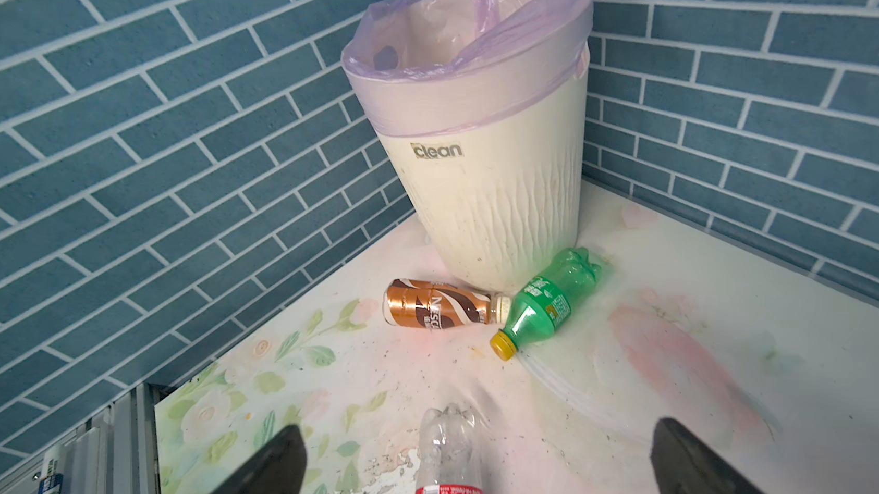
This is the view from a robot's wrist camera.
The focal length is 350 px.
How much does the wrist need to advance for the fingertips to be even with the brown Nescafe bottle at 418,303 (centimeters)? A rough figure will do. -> Approx. 30 centimeters
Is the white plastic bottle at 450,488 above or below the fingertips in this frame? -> Below
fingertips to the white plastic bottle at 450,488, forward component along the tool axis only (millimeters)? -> Approx. 120 millimeters
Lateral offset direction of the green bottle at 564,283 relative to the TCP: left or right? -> Right
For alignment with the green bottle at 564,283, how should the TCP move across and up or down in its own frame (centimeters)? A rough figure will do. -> Right: 11 centimeters and down: 15 centimeters
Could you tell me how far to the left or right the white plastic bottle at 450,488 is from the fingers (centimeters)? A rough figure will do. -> Left: 2 centimeters
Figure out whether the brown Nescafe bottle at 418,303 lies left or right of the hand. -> Left
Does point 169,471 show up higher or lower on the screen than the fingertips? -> Lower
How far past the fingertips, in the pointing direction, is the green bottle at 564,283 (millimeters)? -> Approx. 292 millimeters
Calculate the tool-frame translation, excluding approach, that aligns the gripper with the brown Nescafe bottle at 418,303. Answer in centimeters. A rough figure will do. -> Left: 7 centimeters and down: 18 centimeters
